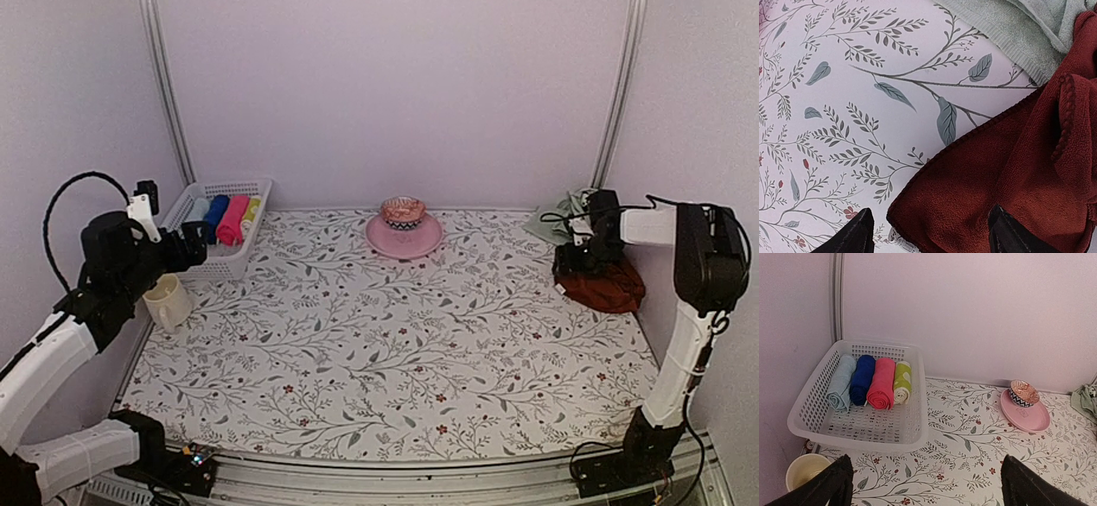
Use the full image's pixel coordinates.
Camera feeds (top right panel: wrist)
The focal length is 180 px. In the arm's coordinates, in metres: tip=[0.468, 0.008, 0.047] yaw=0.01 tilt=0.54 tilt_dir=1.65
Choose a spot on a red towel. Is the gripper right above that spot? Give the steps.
Red towel: at (1012, 174)
Where the gripper would land: (932, 199)
Error right in the image ≈ 0.055 m
Error up in the image ≈ 0.019 m
Image right, in the arm's axes = (cos(yaw), sin(yaw)) = (cos(0.01), sin(0.01)) = (1.000, 0.010)
Image up, in the arm's axes = (-sin(yaw), cos(yaw)) = (-0.010, 1.000)
Move = error right * image right + error up * image up = 0.055 * (1.000, 0.010) + 0.019 * (-0.010, 1.000) = (0.055, 0.020) m
Goal = tip + move = (0.468, 0.008) + (0.055, 0.020) = (0.523, 0.028) m
Distance to move = sqrt(0.055^2 + 0.020^2) = 0.059 m
Lined up (within 0.02 m)? 0.059 >= 0.02, so no
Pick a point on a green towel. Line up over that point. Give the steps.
Green towel: at (1012, 26)
Where the gripper would land: (932, 199)
Error right in the image ≈ 0.077 m
Error up in the image ≈ 0.143 m
Image right, in the arm's axes = (cos(yaw), sin(yaw)) = (cos(0.01), sin(0.01)) = (1.000, 0.010)
Image up, in the arm's axes = (-sin(yaw), cos(yaw)) = (-0.010, 1.000)
Move = error right * image right + error up * image up = 0.077 * (1.000, 0.010) + 0.143 * (-0.010, 1.000) = (0.076, 0.144) m
Goal = tip + move = (0.468, 0.008) + (0.076, 0.144) = (0.544, 0.152) m
Distance to move = sqrt(0.076^2 + 0.144^2) = 0.163 m
Lined up to begin with (within 0.02 m)? 0.163 >= 0.02, so no
